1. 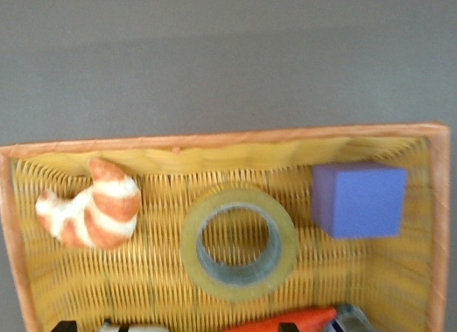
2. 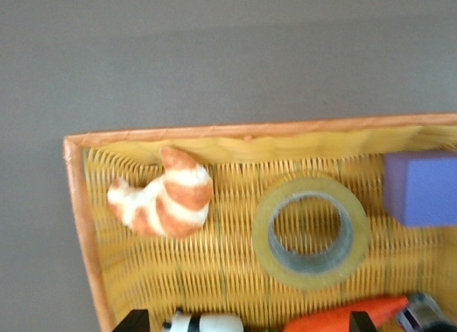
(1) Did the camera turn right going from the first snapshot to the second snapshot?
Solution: no
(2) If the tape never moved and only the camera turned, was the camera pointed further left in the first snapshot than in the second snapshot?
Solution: no
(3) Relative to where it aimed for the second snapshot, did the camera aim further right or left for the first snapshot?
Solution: right
